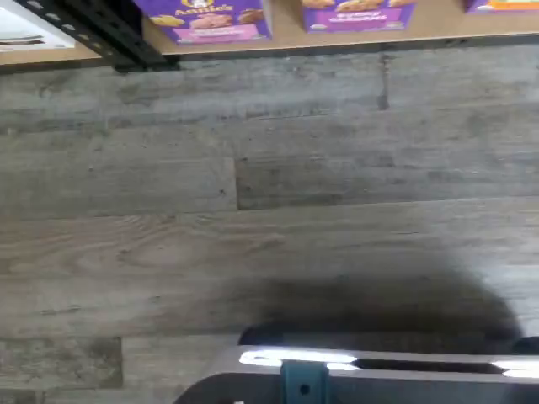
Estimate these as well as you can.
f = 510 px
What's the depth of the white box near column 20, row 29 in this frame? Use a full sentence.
From where the picture was taken, the white box near column 20, row 29 is about 668 millimetres away.

